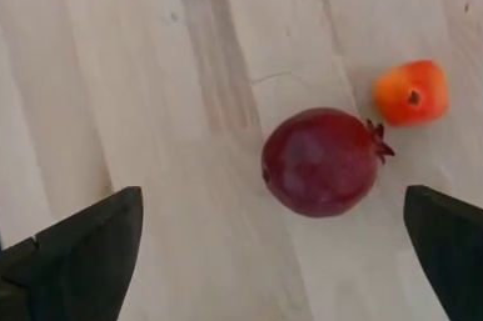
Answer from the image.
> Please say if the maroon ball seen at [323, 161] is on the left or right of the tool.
right
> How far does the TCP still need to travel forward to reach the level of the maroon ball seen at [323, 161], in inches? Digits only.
1.9
